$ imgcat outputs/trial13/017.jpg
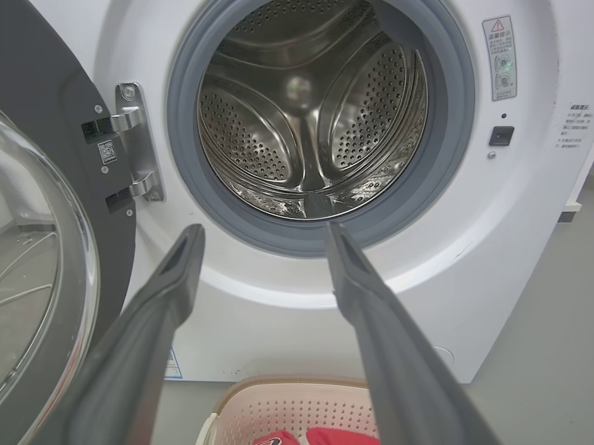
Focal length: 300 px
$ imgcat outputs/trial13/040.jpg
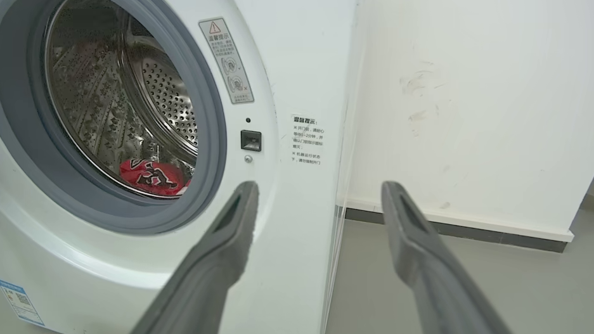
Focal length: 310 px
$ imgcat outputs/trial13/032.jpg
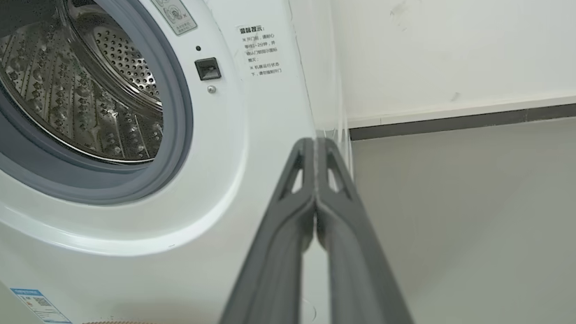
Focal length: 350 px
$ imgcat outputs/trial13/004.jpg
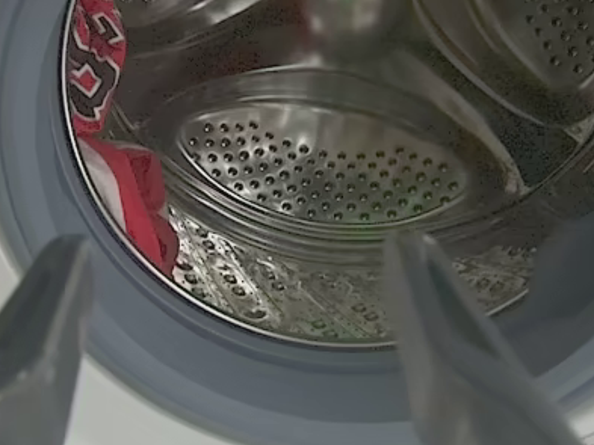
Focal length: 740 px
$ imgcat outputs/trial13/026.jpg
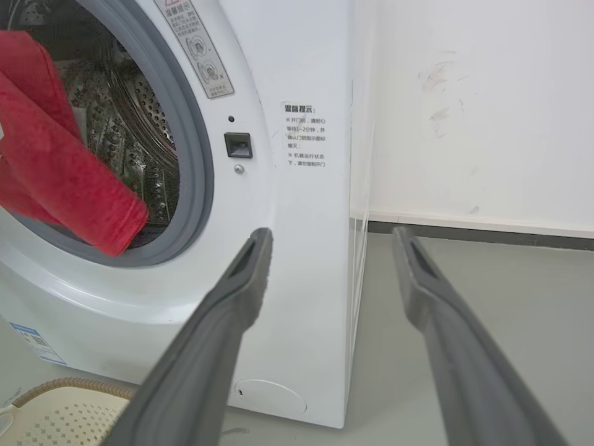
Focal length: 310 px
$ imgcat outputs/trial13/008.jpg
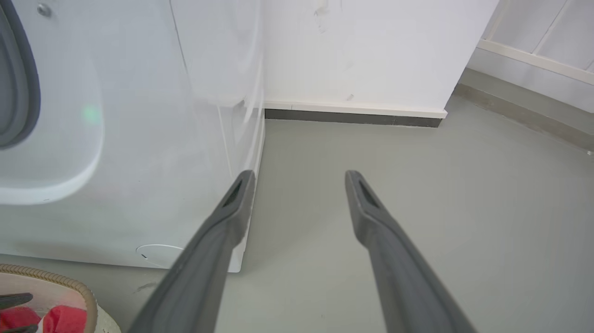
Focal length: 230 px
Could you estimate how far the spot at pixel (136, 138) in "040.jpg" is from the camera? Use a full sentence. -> Seen from the camera, the spot at pixel (136, 138) in "040.jpg" lies at a depth of 0.662 m.
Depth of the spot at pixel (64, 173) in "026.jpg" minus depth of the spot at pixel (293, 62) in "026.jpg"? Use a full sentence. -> The camera's distance to the spot at pixel (64, 173) in "026.jpg" is greater than its distance to the spot at pixel (293, 62) in "026.jpg" by 0.111 m.
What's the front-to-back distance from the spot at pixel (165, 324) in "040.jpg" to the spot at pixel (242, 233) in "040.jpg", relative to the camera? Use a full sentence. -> From the camera, the spot at pixel (242, 233) in "040.jpg" is more distant than the spot at pixel (165, 324) in "040.jpg" by 0.026 m.
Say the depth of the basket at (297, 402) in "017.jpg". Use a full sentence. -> The range from the camera to the basket at (297, 402) in "017.jpg" is 0.469 m.
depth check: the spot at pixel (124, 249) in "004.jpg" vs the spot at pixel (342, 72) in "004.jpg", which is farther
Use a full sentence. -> Seen from the camera, of the spot at pixel (124, 249) in "004.jpg" and the spot at pixel (342, 72) in "004.jpg" the further one is the spot at pixel (342, 72) in "004.jpg".
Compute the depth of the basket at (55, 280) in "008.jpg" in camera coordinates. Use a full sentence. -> From where the picture was taken, the basket at (55, 280) in "008.jpg" is about 0.304 m away.
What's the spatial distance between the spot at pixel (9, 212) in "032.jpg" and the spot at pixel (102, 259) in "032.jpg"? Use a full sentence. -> Taking depth into account, the spot at pixel (9, 212) in "032.jpg" and the spot at pixel (102, 259) in "032.jpg" are 0.156 m apart.
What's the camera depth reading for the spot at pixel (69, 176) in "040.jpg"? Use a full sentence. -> Seen from the camera, the spot at pixel (69, 176) in "040.jpg" lies at a depth of 0.488 m.
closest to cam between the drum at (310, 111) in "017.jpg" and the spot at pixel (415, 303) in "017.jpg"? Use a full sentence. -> Between the drum at (310, 111) in "017.jpg" and the spot at pixel (415, 303) in "017.jpg", the lens is nearest to the spot at pixel (415, 303) in "017.jpg".
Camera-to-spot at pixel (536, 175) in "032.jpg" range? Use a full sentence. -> The camera's distance to the spot at pixel (536, 175) in "032.jpg" comes out to 0.772 m.
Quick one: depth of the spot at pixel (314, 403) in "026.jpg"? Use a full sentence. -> Along the camera's viewing axis, the spot at pixel (314, 403) in "026.jpg" is 0.461 m out.
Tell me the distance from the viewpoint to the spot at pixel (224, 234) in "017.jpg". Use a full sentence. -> The depth of the spot at pixel (224, 234) in "017.jpg" is 0.416 m.
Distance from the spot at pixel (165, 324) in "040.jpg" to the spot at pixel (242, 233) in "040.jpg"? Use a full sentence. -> The distance separating the spot at pixel (242, 233) in "040.jpg" and the spot at pixel (165, 324) in "040.jpg" is roughly 0.031 m.
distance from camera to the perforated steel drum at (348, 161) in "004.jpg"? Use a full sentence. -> The perforated steel drum at (348, 161) in "004.jpg" lies at roughly 0.763 m from the camera.
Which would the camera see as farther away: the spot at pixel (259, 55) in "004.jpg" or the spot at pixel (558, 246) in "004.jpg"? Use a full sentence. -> From the camera's viewpoint, the farther of the spot at pixel (259, 55) in "004.jpg" and the spot at pixel (558, 246) in "004.jpg" is the spot at pixel (259, 55) in "004.jpg".
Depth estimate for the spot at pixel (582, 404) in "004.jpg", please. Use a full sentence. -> The spot at pixel (582, 404) in "004.jpg" is at a depth of 0.383 m.
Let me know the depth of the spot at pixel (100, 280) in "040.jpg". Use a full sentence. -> The spot at pixel (100, 280) in "040.jpg" appears at a camera distance of 0.496 m.
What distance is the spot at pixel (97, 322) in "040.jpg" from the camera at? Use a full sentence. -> The spot at pixel (97, 322) in "040.jpg" has a depth from the camera of 0.557 m.
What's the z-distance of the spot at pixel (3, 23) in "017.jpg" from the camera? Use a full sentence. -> In camera coordinates, the spot at pixel (3, 23) in "017.jpg" has a depth of 0.184 m.
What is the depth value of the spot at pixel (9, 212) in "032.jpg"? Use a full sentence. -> The distance from the camera to the spot at pixel (9, 212) in "032.jpg" is 0.544 m.
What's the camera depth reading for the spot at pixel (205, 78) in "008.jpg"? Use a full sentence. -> The spot at pixel (205, 78) in "008.jpg" has a depth from the camera of 0.209 m.
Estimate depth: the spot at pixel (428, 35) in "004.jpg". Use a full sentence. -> The distance from the camera to the spot at pixel (428, 35) in "004.jpg" is 0.689 m.
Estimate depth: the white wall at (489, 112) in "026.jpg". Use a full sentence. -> The camera is separated from the white wall at (489, 112) in "026.jpg" by 0.710 m.
